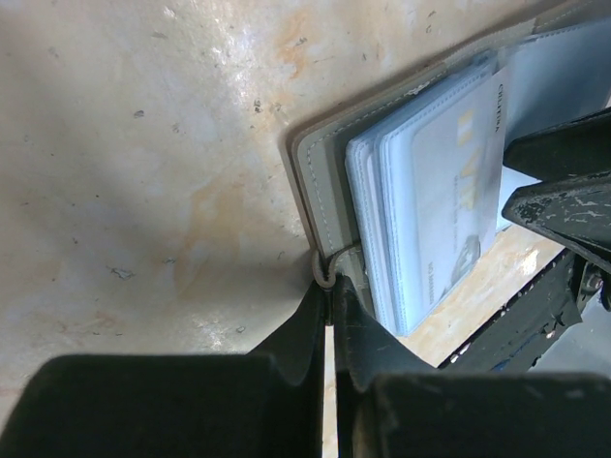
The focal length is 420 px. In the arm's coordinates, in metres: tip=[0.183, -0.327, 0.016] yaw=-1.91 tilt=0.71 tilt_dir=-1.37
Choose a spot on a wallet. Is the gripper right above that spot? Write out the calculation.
Wallet: at (589, 29)
Spot straight below the gripper: (326, 281)
Error right in the image ~ 0.122 m
Error up in the image ~ 0.078 m
Image right, in the arm's axes = (cos(yaw), sin(yaw)) = (cos(-1.91), sin(-1.91)) = (-0.333, -0.943)
Image up, in the arm's axes = (-sin(yaw), cos(yaw)) = (0.943, -0.333)
Move = error right * image right + error up * image up = 0.122 * (-0.333, -0.943) + 0.078 * (0.943, -0.333) = (0.033, -0.141) m
New position = tip + move = (0.183, -0.327) + (0.033, -0.141) = (0.216, -0.468) m
Length of the move = sqrt(0.033**2 + (-0.141)**2) = 0.145 m
Lined up (within 0.02 m)? 0.145 >= 0.02, so no
